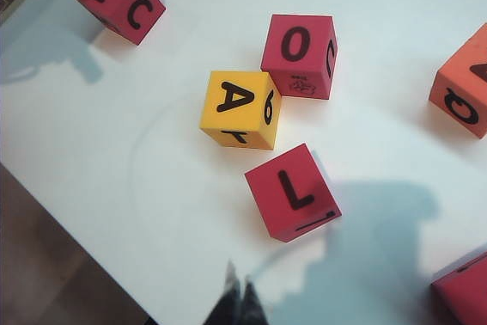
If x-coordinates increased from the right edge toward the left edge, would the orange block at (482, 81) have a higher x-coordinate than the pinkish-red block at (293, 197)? No
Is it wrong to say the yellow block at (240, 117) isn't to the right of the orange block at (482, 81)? No
